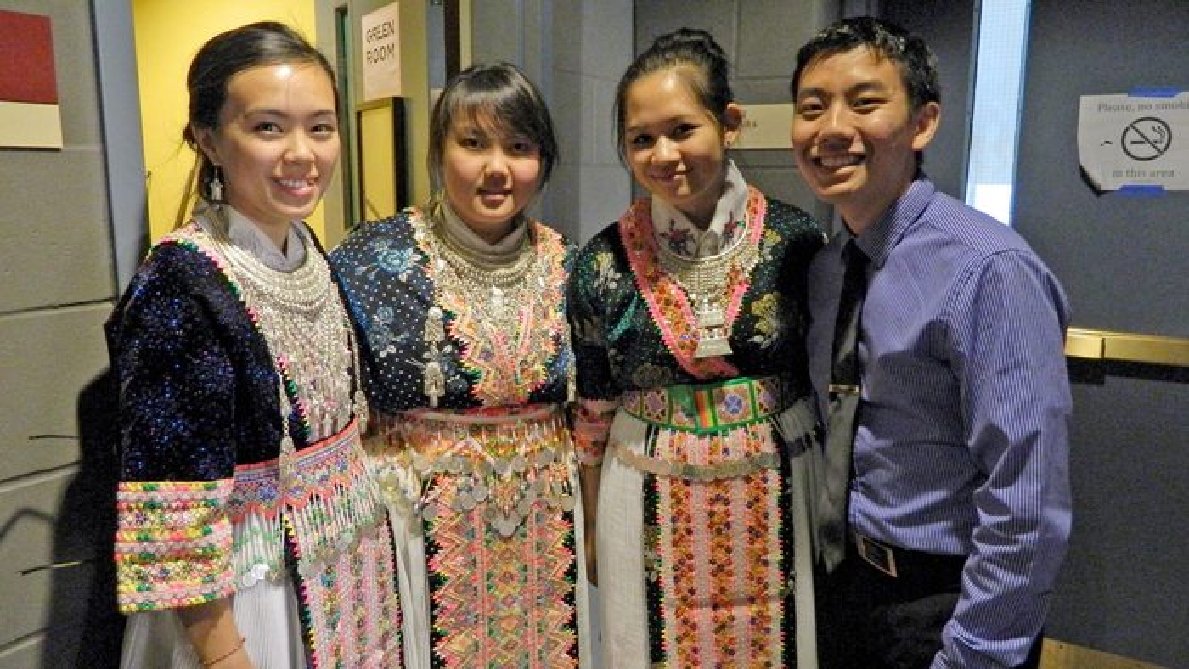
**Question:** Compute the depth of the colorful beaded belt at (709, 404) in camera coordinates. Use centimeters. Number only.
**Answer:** 165.7

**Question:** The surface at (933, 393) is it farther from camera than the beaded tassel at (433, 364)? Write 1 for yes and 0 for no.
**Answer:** 0

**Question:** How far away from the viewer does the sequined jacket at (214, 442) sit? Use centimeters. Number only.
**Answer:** 128.3

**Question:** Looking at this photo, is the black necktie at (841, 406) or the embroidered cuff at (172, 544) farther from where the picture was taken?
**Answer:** black necktie

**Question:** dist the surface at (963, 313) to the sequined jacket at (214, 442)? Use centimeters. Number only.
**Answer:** 85.2

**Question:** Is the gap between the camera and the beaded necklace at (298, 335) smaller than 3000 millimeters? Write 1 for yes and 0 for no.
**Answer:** 1

